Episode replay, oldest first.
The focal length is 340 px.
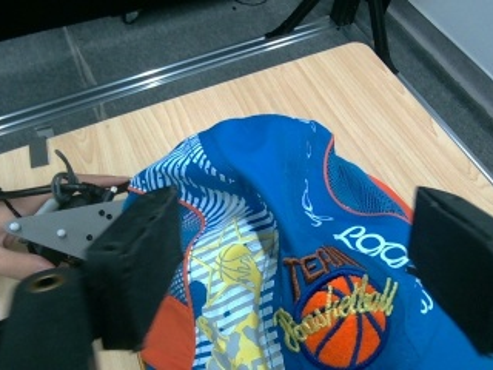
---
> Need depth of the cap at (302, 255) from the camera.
0.106 metres
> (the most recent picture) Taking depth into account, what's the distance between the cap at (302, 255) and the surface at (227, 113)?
0.397 metres
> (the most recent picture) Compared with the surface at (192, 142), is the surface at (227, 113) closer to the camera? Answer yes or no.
no
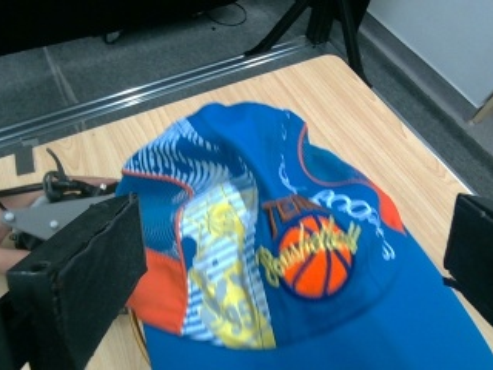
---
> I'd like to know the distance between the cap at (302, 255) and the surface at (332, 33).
1.767 metres
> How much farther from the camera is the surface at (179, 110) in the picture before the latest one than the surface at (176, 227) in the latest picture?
0.328 metres
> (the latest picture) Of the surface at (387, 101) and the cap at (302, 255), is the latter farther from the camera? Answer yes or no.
no
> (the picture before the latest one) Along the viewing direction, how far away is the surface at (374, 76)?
0.522 metres
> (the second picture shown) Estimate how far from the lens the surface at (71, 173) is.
0.444 metres
